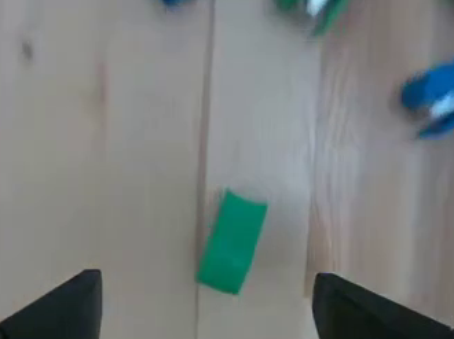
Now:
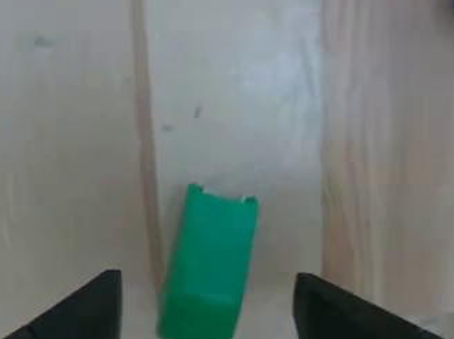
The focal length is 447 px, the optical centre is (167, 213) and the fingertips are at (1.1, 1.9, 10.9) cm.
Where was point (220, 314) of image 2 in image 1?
[235, 272]
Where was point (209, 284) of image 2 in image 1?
[231, 252]
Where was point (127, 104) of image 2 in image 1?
[193, 139]
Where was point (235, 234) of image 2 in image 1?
[251, 222]
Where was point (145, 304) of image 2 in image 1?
[187, 262]
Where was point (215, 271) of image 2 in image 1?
[235, 244]
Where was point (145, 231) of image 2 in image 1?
[194, 216]
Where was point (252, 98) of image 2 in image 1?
[271, 144]
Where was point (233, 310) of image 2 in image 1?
[243, 271]
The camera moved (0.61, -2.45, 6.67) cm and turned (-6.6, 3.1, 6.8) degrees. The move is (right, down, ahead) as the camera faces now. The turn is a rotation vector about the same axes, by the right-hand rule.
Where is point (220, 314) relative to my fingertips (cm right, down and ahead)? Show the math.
Same point in image 1: (235, 272)
Lens distortion: small
Without the rotation = (235, 272) rotated by (6.6, -3.1, -6.8) degrees = (213, 213)
Parallax in y = 213 - 314 = -101 px
Pixels from centre = 213 - 213 = 0 px
Depth = (focal length × move down - pixels from centre × move ahead) / parallax = (447 × (-2.45) - 0 × 6.67) / (-101) = (-1095.15 - 0) / (-101) = -1095.15 / (-101) = 10.8 cm
Right of the camera = (x - centre x) × depth / focal length = (220 - 167) × 10.8 / 447 = 1.3 cm
Down from the camera = (y - centre y) × depth / focal length = (314 - 213) × 10.8 / 447 = 2.4 cm
From the fingertips = (right, down, depth) - fingertips = (1.3, 2.4, 10.8) - (1.1, 1.9, 10.9) = (0.2, 0.5, -0.1) cm
Between the fingers? yes
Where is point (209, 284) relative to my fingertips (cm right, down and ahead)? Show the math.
Same point in image 1: (231, 252)
Lens distortion: small
Without the rotation = (231, 252) rotated by (6.6, -3.1, -6.8) degrees = (207, 194)
Parallax in y = 194 - 284 = -90 px
Pixels from centre = 194 - 213 = -19 px
Depth = (focal length × move down - pixels from centre × move ahead) / parallax = (447 × (-2.45) - (-19) × 6.67) / (-90) = (-1095.15 - (-126.73)) / (-90) = -968.42 / (-90) = 10.8 cm
Right of the camera = (x - centre x) × depth / focal length = (209 - 167) × 10.8 / 447 = 1.0 cm
Down from the camera = (y - centre y) × depth / focal length = (284 - 213) × 10.8 / 447 = 1.7 cm
From the fingertips = (right, down, depth) - fingertips = (1.0, 1.7, 10.8) - (1.1, 1.9, 10.9) = (-0.1, -0.2, -0.1) cm
Between the fingers? yes
